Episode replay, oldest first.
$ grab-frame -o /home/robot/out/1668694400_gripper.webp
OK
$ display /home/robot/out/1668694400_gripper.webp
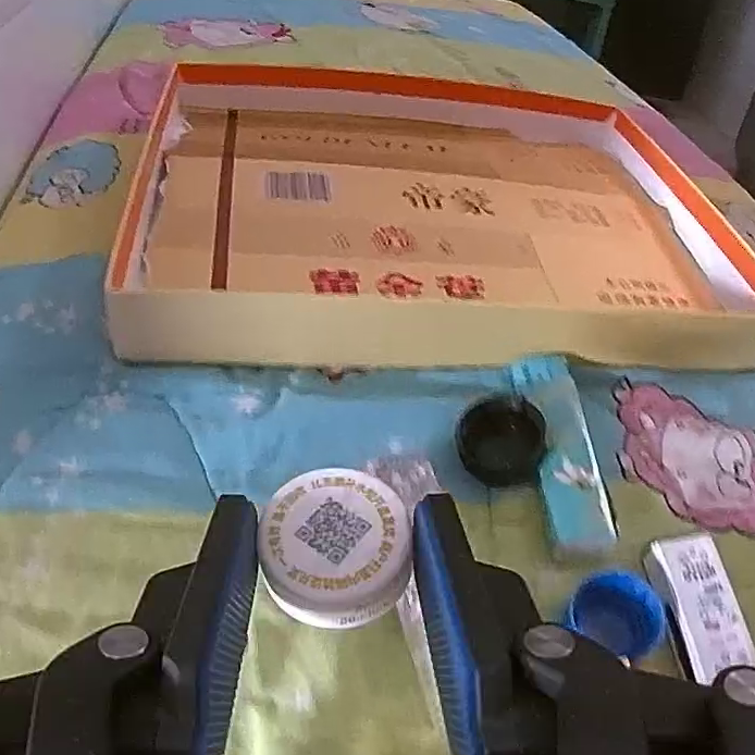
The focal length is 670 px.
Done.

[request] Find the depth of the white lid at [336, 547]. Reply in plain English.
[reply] Looks like 0.114 m.
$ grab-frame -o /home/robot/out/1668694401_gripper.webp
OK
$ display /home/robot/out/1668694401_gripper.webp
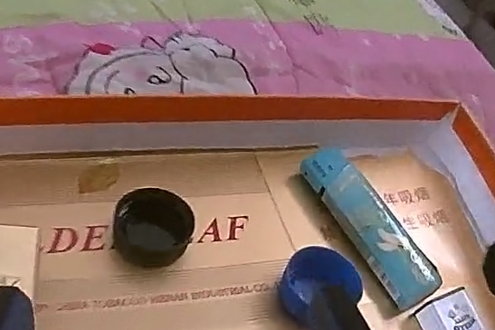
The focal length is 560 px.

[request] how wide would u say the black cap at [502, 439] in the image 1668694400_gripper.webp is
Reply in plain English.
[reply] 0.031 m wide.
